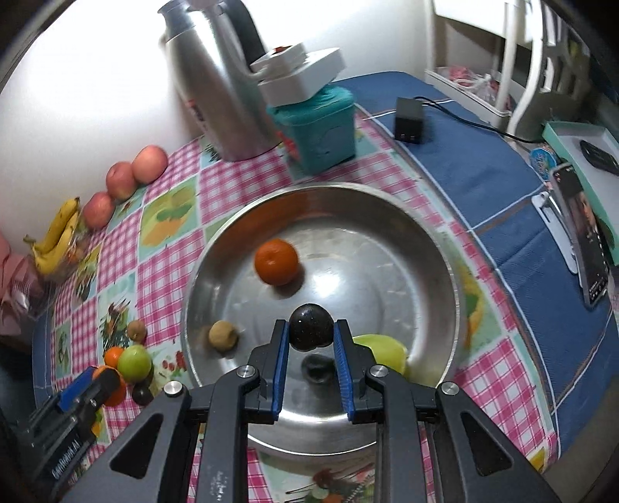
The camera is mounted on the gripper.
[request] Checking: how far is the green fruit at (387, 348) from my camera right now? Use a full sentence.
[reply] From where the picture was taken, the green fruit at (387, 348) is about 14.4 centimetres away.
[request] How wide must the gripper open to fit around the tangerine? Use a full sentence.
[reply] The tangerine measures 3.9 centimetres across.
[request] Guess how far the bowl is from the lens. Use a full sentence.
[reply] In camera coordinates, the bowl has a depth of 19.2 centimetres.
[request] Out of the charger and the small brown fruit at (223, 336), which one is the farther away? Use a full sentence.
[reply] Out of the charger and the small brown fruit at (223, 336), the one further from the camera is the charger.
